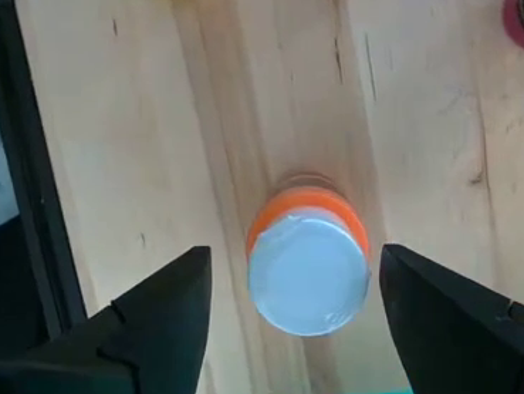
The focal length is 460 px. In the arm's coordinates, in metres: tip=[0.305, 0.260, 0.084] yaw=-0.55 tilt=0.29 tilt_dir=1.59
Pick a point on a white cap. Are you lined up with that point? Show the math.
White cap: pixel (308, 259)
Where the gripper would land: (308, 268)
Gap right in the image ≈ 0.001 m
Gap up in the image ≈ 0.003 m
Image right, in the arm's axes = (cos(yaw), sin(yaw)) = (cos(-0.55), sin(-0.55)) = (0.853, -0.523)
Image up, in the arm's axes = (-sin(yaw), cos(yaw)) = (0.523, 0.853)
Move = gap right × image right + gap up × image up = 0.001 × (0.853, -0.523) + 0.003 × (0.523, 0.853) = (0.002, 0.002) m
Goal = tip + move = (0.305, 0.260) + (0.002, 0.002) = (0.307, 0.262) m
Length of the move = √(0.002² + 0.002²) = 0.003 m
Lined up (within 0.02 m)? 0.003 < 0.02, so yes
